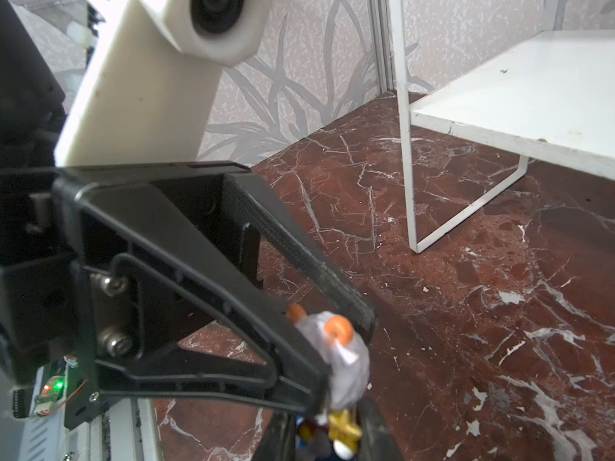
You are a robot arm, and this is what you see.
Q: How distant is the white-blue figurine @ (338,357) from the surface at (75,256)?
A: Roughly 8.2 centimetres
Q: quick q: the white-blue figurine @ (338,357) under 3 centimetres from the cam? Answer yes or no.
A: No
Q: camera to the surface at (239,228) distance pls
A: Roughly 13.1 centimetres
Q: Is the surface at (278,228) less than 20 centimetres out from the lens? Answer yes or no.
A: Yes
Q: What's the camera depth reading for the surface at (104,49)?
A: Roughly 9.0 centimetres
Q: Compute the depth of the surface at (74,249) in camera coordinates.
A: Roughly 8.9 centimetres
